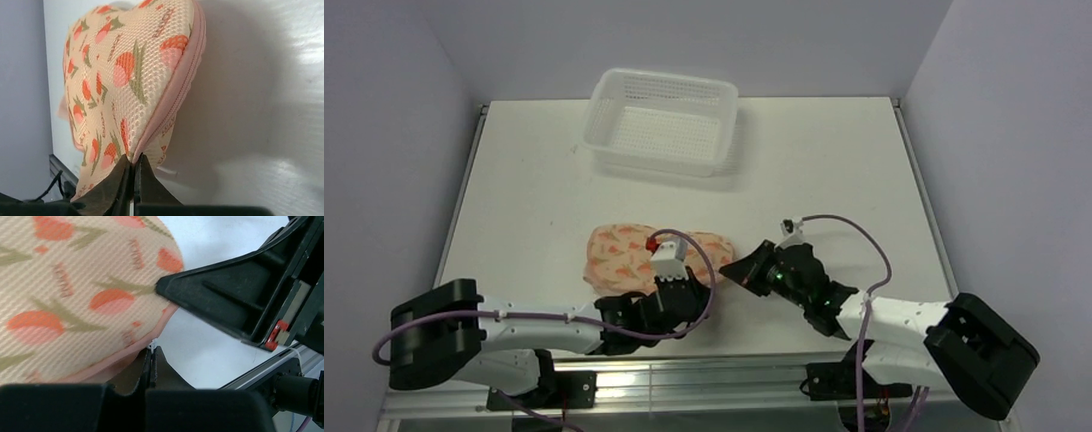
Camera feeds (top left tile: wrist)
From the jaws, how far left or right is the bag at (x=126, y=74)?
0.007 m left

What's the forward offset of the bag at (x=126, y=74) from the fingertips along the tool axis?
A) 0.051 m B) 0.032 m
A) 0.051 m

